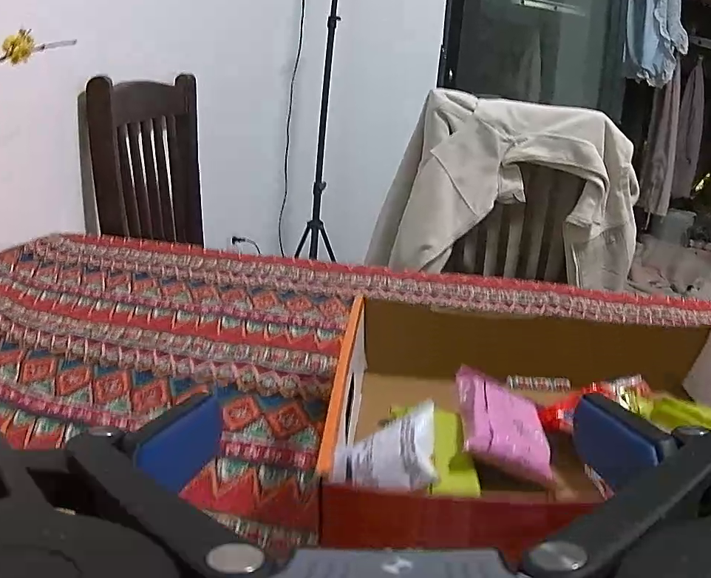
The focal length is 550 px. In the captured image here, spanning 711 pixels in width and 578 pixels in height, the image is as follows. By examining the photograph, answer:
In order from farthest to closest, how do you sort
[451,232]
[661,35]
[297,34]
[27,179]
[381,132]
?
[661,35]
[381,132]
[297,34]
[451,232]
[27,179]

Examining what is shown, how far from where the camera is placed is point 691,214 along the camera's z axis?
328.9 centimetres

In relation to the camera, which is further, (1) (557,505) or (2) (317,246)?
(2) (317,246)

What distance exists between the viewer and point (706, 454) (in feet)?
0.258

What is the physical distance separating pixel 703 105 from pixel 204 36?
9.417 feet

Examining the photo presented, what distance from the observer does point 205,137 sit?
4.124 feet

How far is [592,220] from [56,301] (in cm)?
105.0

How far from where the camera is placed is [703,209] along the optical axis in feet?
10.857

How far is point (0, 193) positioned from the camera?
0.612 metres

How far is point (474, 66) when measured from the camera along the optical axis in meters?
1.874

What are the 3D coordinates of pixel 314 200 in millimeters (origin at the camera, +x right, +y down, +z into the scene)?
(-141, -297, 1859)

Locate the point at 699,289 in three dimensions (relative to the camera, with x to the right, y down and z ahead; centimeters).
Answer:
(189.7, 2.4, 264.0)

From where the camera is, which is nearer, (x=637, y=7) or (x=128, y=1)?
(x=128, y=1)

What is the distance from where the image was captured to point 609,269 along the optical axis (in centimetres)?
118.0

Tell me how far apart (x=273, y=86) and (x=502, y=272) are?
92.4 centimetres

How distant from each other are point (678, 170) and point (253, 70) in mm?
2604

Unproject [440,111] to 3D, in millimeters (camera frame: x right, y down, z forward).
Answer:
(181, -382, 1139)

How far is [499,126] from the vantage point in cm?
113.4

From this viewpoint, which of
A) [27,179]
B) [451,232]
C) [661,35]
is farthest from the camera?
[661,35]

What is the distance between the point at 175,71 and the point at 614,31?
5.167ft

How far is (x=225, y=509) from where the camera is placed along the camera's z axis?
29.8 centimetres

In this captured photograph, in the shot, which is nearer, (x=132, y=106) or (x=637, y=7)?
(x=132, y=106)

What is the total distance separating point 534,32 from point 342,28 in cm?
73.6
